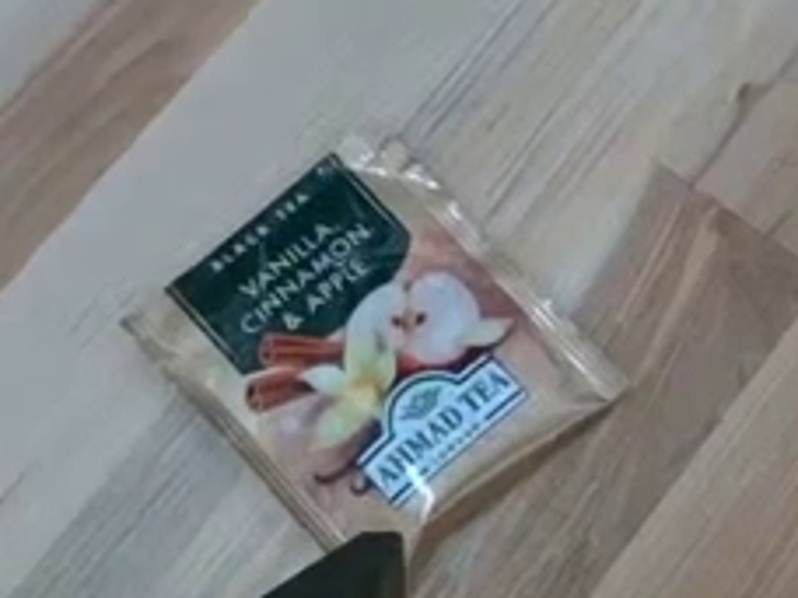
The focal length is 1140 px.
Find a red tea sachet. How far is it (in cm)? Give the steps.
Position in the image: (362, 340)
Edge pixels: (250, 217), (488, 478)
Apparent size = sqrt((488 - 250)^2 + (478 - 217)^2) = 353 px
Physical size: about 7.2 cm
Distance from the camera = focal length * physical size / apparent size = 1140 * 7.2 / 353 = 23.3 cm
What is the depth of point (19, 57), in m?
0.24
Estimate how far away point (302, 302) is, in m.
0.22
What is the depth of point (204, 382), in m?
0.22
